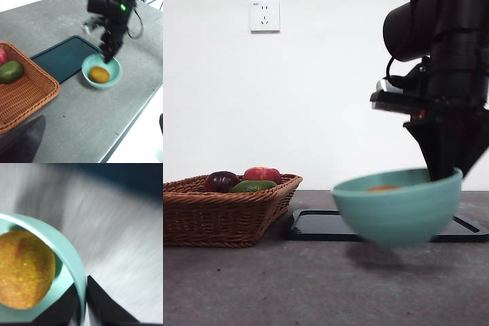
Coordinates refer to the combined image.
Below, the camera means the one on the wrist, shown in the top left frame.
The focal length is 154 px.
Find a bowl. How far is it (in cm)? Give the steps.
Position in the image: (116, 69)
Edge pixels: (86, 80), (117, 60)
Apparent span = sqrt((117 - 86)^2 + (80 - 60)^2) = 37 px
True span: about 12.7 cm
Distance = focal length * true span / apparent span = 154 * 12.7 / 37 = 52.9 cm
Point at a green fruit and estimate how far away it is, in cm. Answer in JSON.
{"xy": [8, 71], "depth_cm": 44.9}
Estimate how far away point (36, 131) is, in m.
0.107
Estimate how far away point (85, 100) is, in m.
0.489
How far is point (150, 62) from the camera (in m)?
0.652
